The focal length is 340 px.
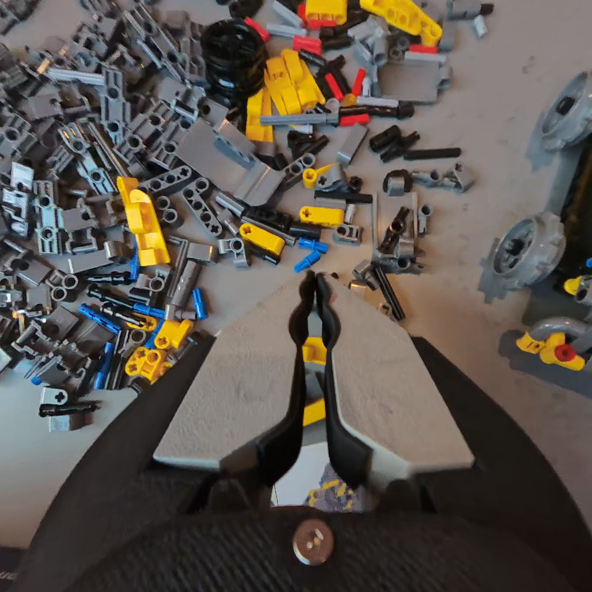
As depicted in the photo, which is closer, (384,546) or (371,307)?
(384,546)

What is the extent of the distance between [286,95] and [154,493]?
194mm

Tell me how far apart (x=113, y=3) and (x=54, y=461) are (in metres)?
0.253

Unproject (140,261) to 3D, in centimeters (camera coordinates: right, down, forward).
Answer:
(-8.0, -1.8, 18.2)

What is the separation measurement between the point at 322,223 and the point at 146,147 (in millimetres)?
103

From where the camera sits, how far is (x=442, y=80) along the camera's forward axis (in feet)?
0.601

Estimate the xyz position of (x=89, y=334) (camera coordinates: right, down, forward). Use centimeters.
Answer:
(-10.2, 1.9, 17.5)

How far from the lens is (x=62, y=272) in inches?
7.21

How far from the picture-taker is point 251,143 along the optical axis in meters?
0.176

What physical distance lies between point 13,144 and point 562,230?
26.3 centimetres

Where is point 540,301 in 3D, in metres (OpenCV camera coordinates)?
(0.133, 0.003, 0.174)

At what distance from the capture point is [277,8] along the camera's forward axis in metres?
0.198

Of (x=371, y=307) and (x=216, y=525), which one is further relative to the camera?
(x=371, y=307)

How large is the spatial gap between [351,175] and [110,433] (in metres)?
0.167

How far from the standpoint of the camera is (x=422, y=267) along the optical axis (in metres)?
0.174

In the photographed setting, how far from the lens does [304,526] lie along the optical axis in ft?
0.167

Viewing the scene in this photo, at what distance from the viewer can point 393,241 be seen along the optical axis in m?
0.176

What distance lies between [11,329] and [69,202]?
71 millimetres

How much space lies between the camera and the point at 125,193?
18.1cm

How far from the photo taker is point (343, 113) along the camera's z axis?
0.189m
